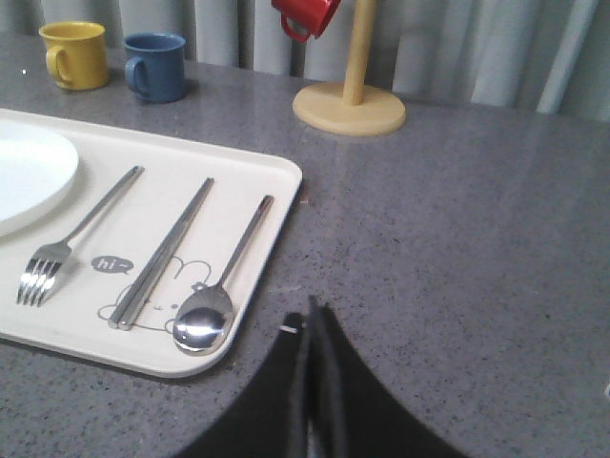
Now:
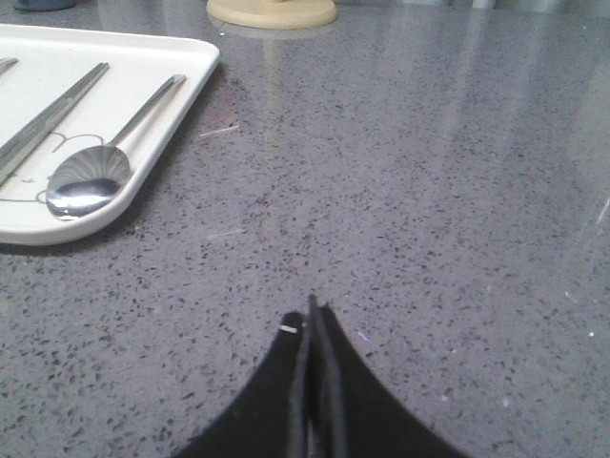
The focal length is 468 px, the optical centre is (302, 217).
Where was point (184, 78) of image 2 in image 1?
[273, 200]
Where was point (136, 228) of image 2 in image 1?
[234, 364]
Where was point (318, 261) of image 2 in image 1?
hidden
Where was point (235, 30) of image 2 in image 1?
[316, 134]
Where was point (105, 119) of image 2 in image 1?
[211, 244]
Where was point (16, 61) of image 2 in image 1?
[143, 170]
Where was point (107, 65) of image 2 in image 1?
[212, 180]
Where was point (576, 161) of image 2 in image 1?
[594, 328]
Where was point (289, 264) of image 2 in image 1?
hidden
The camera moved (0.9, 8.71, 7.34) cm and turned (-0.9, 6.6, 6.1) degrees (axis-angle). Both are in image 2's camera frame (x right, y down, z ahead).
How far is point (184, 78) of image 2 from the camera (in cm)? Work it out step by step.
Match in image 1: (273, 200)
Lens distortion: small
Without the rotation = (273, 200) rotated by (0.9, -6.6, -6.1) degrees = (216, 198)
Parallax in y = 198 - 78 = 120 px
Pixels from centre = 198 - 217 = -19 px
Depth = (focal length * move down - pixels from centre * move ahead) / parallax = (468 * 8.71 - (-19) * 7.34) / 120 = (4076.28 - (-139.46)) / 120 = 4215.74 / 120 = 35.1 cm
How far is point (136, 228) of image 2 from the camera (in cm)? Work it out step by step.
Match in image 1: (234, 364)
Lens distortion: small
Without the rotation = (234, 364) rotated by (0.9, -6.6, -6.1) degrees = (194, 368)
Parallax in y = 368 - 228 = 140 px
Pixels from centre = 368 - 217 = 151 px
Depth = (focal length * move down - pixels from centre * move ahead) / parallax = (468 * 8.71 - 151 * 7.34) / 140 = (4076.28 - 1108.34) / 140 = 2967.94 / 140 = 21.2 cm
